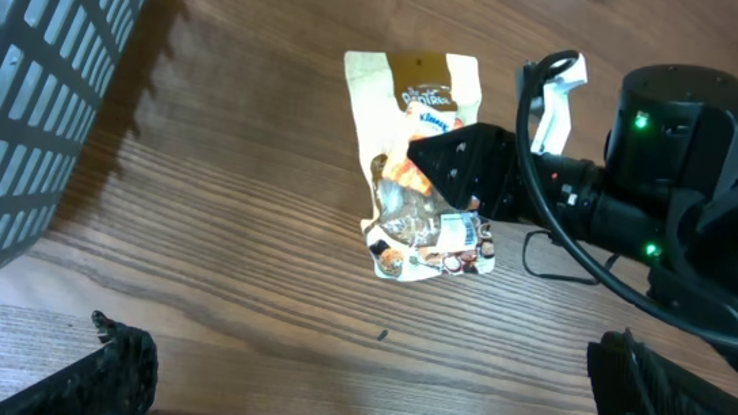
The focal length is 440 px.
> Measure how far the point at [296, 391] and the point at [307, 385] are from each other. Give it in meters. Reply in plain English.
That's roughly 0.011 meters.
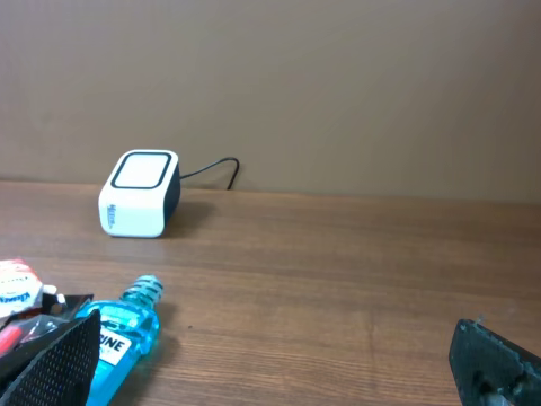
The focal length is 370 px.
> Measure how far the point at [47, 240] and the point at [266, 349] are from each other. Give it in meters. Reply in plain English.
That's roughly 0.350 meters.
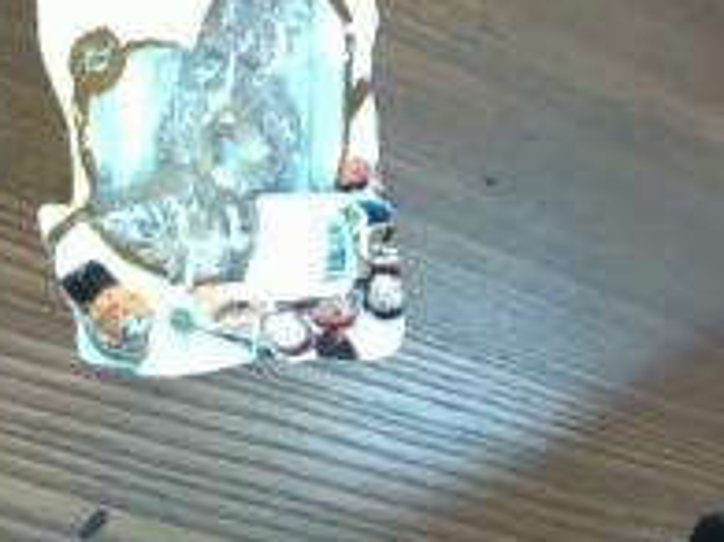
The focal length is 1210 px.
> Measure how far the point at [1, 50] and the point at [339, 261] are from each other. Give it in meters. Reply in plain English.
That's roughly 0.145 meters.
